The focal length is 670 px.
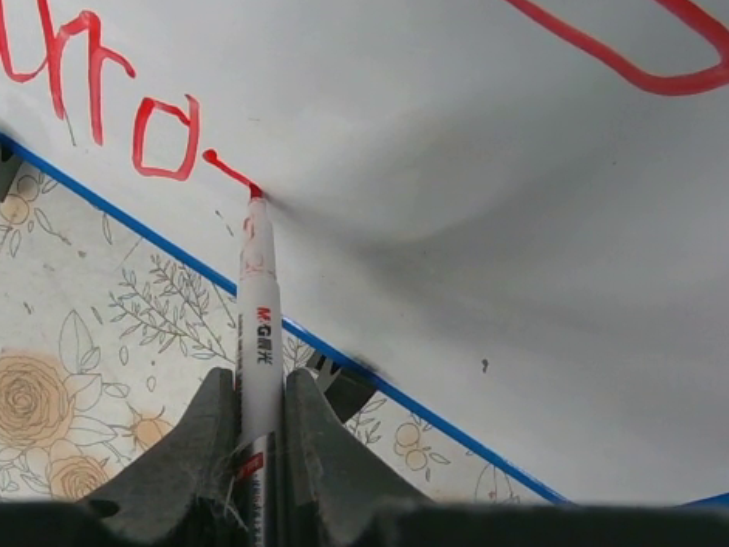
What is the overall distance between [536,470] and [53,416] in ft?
0.598

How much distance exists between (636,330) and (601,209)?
3.4 centimetres

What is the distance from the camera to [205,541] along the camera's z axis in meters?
0.071

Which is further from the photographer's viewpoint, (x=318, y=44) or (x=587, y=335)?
(x=587, y=335)

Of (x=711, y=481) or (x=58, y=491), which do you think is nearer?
(x=711, y=481)

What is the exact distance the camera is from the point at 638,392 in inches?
6.76

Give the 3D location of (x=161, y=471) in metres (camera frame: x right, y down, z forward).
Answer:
(-0.026, 0.026, 0.083)

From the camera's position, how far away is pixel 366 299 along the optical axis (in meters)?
0.194

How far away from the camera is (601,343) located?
0.165 metres

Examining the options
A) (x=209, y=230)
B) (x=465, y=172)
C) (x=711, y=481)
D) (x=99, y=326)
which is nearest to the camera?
(x=465, y=172)

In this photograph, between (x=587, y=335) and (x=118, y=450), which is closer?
(x=587, y=335)

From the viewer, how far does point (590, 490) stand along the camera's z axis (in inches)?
8.34

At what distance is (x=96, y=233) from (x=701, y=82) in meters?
0.204

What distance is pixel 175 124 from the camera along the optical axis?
17.7 centimetres

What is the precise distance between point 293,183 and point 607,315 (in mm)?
80

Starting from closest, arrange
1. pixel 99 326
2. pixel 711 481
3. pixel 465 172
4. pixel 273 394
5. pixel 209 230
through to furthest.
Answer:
pixel 273 394, pixel 465 172, pixel 711 481, pixel 209 230, pixel 99 326

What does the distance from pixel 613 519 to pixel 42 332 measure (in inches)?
10.12

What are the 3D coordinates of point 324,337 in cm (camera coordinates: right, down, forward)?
(-1.4, 2.1, 21.7)

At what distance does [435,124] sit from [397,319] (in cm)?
6.8

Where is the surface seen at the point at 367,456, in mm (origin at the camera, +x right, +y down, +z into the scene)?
(0, 26, 94)

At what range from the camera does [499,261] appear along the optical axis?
0.528 feet

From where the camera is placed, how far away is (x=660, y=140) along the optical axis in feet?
0.407

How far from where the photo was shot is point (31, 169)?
24.2cm
